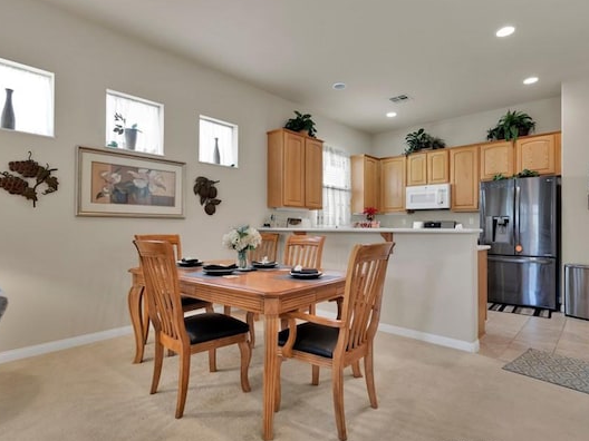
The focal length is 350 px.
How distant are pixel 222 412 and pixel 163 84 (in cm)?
329

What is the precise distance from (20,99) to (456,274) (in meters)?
4.03

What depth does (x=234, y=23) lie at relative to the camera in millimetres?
3254

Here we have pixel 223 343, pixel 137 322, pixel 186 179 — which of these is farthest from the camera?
pixel 186 179

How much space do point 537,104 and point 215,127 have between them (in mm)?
4708

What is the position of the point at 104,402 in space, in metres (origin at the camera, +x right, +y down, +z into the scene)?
(-1.14, 1.09, 2.11)

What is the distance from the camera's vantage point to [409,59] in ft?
13.0

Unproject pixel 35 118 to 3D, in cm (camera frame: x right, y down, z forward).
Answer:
(-223, -88, 302)

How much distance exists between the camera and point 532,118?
5303 millimetres

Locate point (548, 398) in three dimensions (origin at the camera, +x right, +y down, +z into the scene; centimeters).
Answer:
(158, 111, 222)

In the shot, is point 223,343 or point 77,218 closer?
point 223,343

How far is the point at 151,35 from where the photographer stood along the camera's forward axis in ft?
11.4

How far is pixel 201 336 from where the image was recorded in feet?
6.71

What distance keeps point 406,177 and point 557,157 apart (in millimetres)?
2223

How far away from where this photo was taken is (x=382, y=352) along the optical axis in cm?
299

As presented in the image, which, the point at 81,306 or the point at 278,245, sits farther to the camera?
the point at 278,245

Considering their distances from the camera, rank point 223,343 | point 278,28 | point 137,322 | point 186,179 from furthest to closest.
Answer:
point 186,179 > point 278,28 > point 137,322 > point 223,343

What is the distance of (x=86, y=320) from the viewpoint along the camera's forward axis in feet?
10.5

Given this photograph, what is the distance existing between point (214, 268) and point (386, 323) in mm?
1984

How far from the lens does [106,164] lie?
3.34 metres

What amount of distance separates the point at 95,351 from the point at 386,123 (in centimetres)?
562

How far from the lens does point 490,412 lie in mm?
2044

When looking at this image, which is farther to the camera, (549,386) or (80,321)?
(80,321)
